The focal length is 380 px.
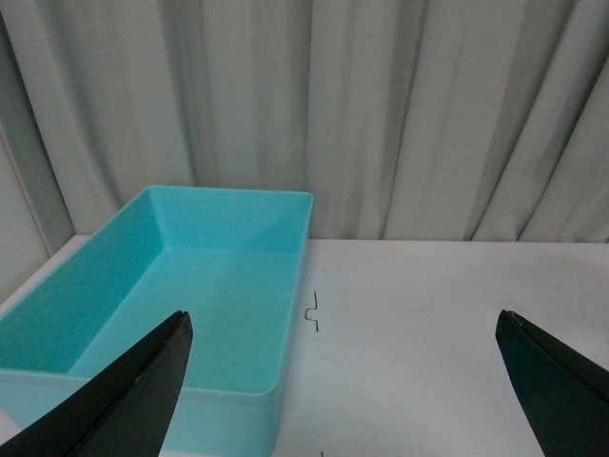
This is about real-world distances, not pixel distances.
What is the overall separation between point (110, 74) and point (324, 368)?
451 mm

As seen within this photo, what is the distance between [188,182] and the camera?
21.82 inches

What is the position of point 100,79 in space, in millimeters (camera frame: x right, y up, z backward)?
(-266, 202, -492)

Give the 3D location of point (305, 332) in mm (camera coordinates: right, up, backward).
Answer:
(2, -116, -446)

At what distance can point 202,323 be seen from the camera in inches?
17.90

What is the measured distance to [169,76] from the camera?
18.47 inches

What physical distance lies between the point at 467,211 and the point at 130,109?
1.667 feet

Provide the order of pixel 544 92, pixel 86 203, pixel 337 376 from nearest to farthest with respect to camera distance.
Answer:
1. pixel 337 376
2. pixel 544 92
3. pixel 86 203

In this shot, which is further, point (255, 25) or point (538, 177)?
point (538, 177)

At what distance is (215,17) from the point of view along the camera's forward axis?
43.6 centimetres

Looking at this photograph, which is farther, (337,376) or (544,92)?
(544,92)

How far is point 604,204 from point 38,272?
0.850 metres

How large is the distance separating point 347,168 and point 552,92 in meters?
0.275

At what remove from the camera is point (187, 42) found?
465 millimetres

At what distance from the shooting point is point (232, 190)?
0.529 metres

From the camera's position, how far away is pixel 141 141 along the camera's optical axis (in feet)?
1.714

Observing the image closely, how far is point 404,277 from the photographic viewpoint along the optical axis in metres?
0.541

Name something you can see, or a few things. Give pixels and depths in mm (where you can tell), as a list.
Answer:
- pale curtain [381, 115]: 498 mm
- teal bin [181, 305]
